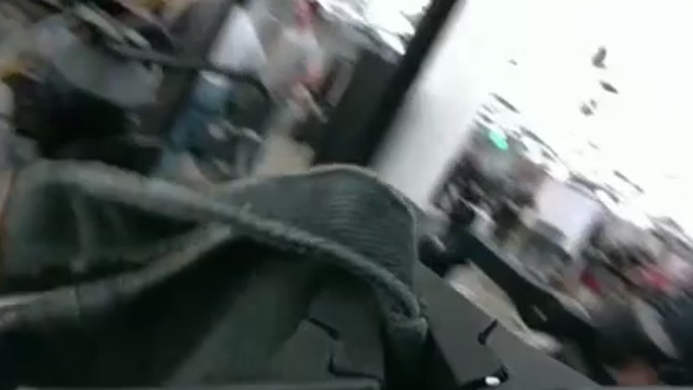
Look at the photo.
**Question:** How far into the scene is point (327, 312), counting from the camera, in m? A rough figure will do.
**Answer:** 0.08m.

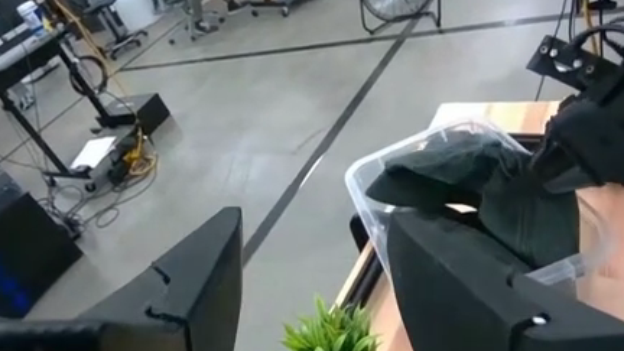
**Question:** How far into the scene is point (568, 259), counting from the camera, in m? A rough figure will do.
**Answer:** 0.40m.

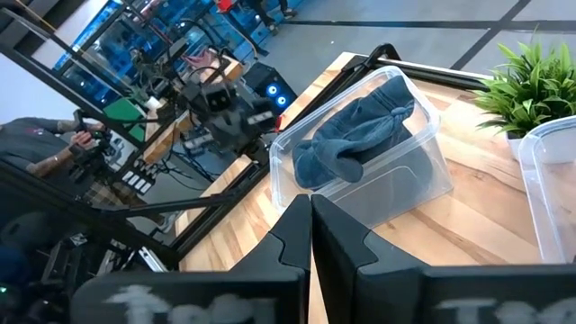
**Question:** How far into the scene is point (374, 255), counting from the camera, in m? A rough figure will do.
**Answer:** 0.06m.

